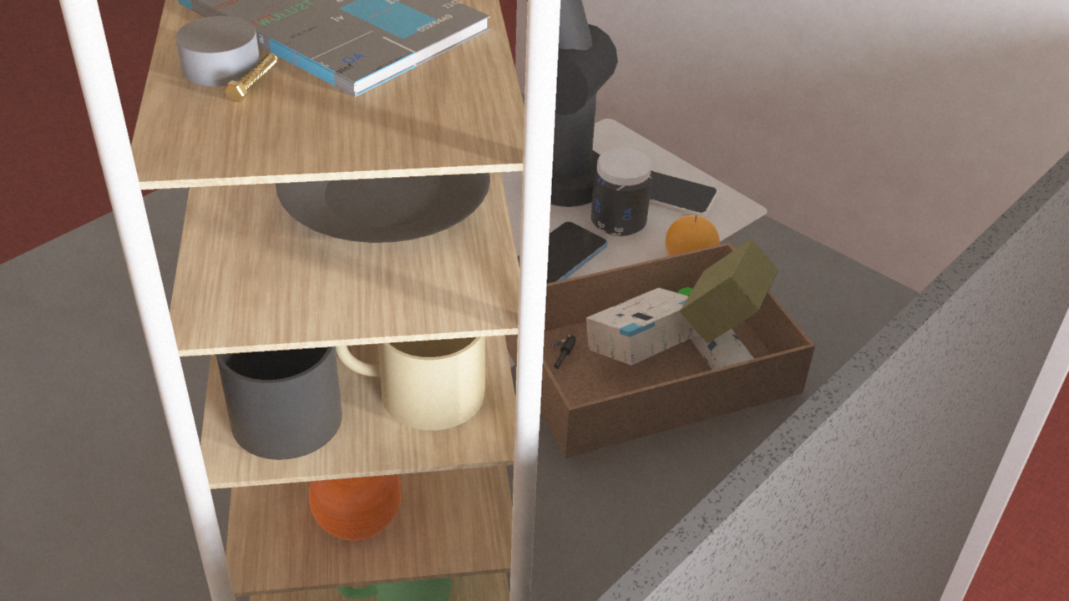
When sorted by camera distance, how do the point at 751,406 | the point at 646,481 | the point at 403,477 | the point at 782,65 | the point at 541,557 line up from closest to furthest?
the point at 403,477
the point at 541,557
the point at 646,481
the point at 751,406
the point at 782,65

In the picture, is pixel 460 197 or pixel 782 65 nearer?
pixel 460 197

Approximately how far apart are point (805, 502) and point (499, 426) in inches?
9.49

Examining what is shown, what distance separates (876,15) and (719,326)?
0.561m

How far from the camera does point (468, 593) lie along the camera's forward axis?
1.120 metres

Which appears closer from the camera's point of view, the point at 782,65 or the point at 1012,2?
the point at 1012,2

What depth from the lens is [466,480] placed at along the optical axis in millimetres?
1051

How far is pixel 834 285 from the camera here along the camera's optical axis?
150.2 cm

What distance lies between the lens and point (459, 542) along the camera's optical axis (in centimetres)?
99.7

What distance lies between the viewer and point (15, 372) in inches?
52.58

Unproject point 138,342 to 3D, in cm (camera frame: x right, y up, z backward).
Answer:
(-47.2, -5.0, -138.0)

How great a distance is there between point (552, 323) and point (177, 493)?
475 millimetres

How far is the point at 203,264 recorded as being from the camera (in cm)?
84.3

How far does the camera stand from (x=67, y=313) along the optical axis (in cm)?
141.5

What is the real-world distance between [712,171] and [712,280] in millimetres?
639

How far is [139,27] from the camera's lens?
12.023 ft

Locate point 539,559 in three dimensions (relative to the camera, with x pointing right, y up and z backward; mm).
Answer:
(5, -260, -1159)
